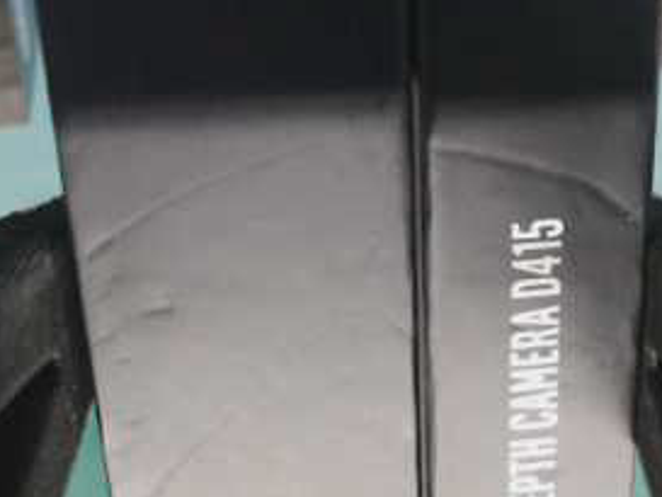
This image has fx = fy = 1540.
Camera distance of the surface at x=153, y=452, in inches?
Approx. 5.9 inches
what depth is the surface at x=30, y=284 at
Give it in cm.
Approx. 13.8 centimetres
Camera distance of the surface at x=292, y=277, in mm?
Approx. 140 millimetres
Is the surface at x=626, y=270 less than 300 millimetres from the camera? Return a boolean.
True
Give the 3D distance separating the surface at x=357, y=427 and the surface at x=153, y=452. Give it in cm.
Approx. 2.0 centimetres
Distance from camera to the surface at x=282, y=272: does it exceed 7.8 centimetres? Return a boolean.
True
